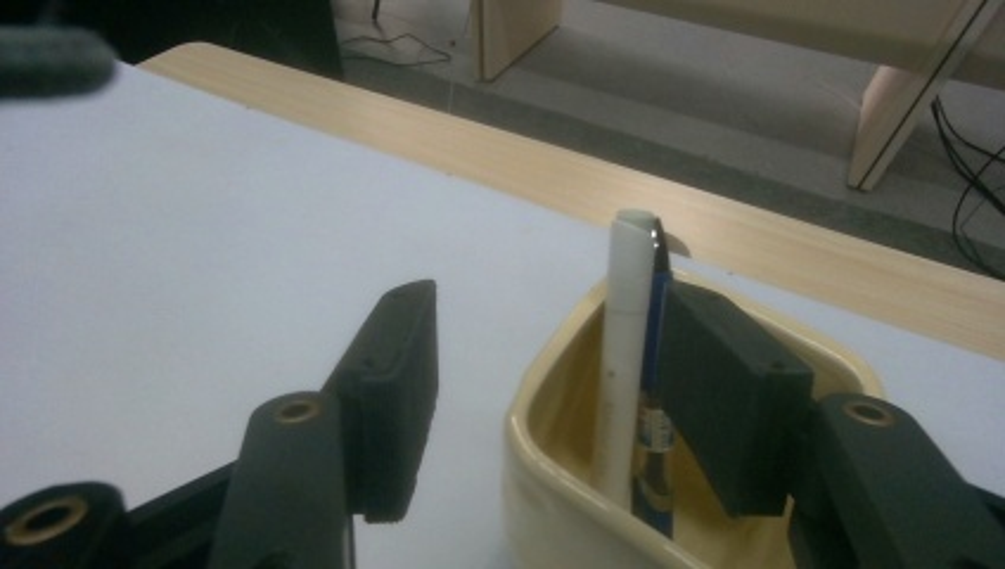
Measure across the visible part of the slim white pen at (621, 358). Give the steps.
True size ≈ 1.1 cm
Opposite edges: (603, 357), (641, 360)
Apparent size = √((641 - 603)² + (360 - 357)²) = 38 px
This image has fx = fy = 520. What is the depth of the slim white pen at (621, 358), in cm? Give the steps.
Distance from the camera = focal length · true size / apparent size = 520 · 1.1 / 38 = 15.1 cm
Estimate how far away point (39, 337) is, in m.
0.28
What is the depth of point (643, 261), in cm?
14.0
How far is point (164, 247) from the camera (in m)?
0.33
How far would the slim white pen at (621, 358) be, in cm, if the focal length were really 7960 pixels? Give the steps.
Distance from the camera = focal length · true size / apparent size = 7960 · 1.1 / 38 = 230.4 cm
